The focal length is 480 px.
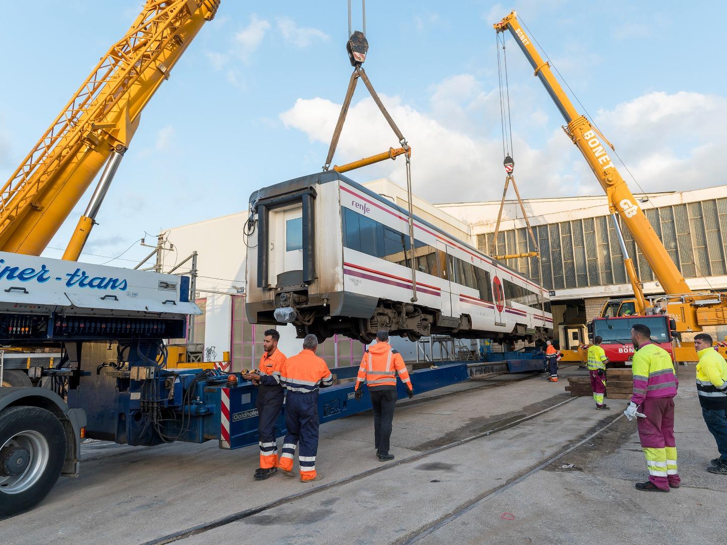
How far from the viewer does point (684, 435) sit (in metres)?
7.19

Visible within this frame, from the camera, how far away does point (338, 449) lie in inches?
278

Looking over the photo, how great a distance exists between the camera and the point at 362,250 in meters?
8.23

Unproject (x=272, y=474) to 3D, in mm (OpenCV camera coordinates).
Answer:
(-1088, 2411, 5742)

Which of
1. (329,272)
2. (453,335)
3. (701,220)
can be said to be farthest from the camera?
(701,220)

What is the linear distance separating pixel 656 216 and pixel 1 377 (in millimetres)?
30380

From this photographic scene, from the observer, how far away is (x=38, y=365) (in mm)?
5096

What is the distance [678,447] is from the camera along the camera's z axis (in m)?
6.47

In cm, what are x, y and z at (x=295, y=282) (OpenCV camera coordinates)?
(-114, 17, 810)

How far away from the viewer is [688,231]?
85.2 ft

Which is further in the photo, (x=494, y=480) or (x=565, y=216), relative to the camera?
(x=565, y=216)

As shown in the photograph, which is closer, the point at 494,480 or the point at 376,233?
the point at 494,480

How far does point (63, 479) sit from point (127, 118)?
637 cm

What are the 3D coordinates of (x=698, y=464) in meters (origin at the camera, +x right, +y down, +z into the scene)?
(3.96, 2.28, 5.57)

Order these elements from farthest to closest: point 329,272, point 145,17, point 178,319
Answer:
point 145,17
point 329,272
point 178,319

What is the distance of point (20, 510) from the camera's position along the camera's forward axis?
4.51 meters

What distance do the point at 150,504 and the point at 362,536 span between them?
7.83 feet

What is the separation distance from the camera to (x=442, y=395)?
43.6 feet

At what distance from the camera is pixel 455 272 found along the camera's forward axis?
11683 mm

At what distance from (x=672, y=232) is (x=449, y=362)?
19.8 m

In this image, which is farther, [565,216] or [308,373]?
[565,216]

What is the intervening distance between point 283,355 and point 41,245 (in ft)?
18.4

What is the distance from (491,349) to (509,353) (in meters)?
6.69
